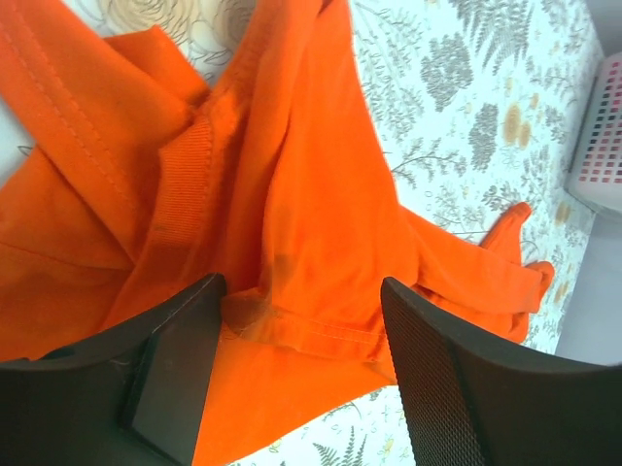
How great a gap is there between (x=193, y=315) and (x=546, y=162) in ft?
1.664

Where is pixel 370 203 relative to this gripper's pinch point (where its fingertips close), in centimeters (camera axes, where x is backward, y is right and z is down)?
(-6.0, 3.8, -3.6)

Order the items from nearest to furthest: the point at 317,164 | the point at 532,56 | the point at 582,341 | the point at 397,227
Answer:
the point at 317,164 → the point at 397,227 → the point at 532,56 → the point at 582,341

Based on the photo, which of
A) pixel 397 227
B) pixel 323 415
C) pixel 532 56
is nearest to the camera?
pixel 397 227

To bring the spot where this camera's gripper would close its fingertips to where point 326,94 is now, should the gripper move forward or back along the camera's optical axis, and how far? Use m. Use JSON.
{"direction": "forward", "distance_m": 0.024}

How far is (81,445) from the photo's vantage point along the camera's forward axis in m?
0.060

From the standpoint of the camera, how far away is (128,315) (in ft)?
0.468

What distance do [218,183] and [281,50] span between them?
5.6cm

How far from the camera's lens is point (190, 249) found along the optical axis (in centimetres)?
14.9

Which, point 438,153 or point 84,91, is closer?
point 84,91

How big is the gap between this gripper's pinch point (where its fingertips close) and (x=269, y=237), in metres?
0.021

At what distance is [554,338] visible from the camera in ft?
2.357

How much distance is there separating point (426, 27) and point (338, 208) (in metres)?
0.154

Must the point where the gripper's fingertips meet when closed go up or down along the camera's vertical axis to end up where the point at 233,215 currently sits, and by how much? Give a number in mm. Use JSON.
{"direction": "up", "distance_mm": 26}

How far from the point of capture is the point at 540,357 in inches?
2.76

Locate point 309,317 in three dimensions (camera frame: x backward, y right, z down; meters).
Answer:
(-0.197, 0.003, 0.042)

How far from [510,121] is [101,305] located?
15.42 inches

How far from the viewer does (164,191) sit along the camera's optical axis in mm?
133

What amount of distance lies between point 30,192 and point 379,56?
0.646 ft

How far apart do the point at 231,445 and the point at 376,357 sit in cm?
9.7

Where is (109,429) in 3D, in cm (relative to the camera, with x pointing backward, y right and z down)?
(-6.5, -3.3, 3.3)

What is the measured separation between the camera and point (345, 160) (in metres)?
0.189

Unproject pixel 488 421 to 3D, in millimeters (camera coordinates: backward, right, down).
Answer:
(-62, 30, 30)

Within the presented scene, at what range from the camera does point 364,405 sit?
1.006ft

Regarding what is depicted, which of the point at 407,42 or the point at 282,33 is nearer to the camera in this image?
the point at 282,33

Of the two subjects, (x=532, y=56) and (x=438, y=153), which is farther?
(x=532, y=56)

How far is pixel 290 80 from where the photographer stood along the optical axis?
5.73 inches
